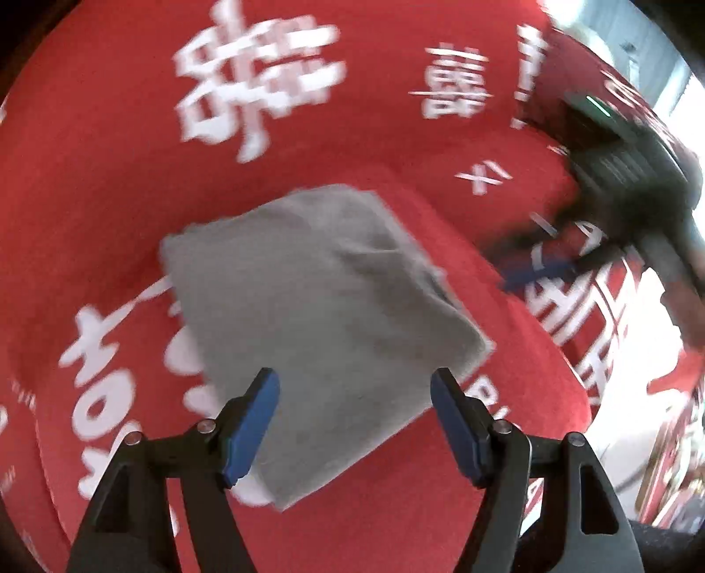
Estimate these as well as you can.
### Find the depth of the small grey fleece cloth near <317, 309>.
Options: 48.7 cm | 10.5 cm | 4.9 cm | 22.6 cm
22.6 cm

### What is the distance between the red tablecloth near <132, 185> and the small grey fleece cloth near <317, 309>, measured point to point?
Options: 10.9 cm | 7.1 cm | 16.8 cm | 25.8 cm
25.8 cm

### If you measured from the camera, would pixel <272, 330> or pixel <439, 114> be closer?
Options: pixel <272, 330> | pixel <439, 114>
pixel <272, 330>

### Say the depth of the red tablecloth near <132, 185>.
Options: 20.9 cm | 9.8 cm
20.9 cm

### Compare the depth of pixel <539, 414> and pixel <535, 340>. Which is farther?
Options: pixel <539, 414> | pixel <535, 340>
pixel <535, 340>

### I'd like the distance from the camera to pixel <170, 388>.
Options: 5.4 cm | 10.5 cm | 20.6 cm
20.6 cm

### Range to pixel <225, 316>?
Options: 22.3 cm | 15.4 cm
22.3 cm

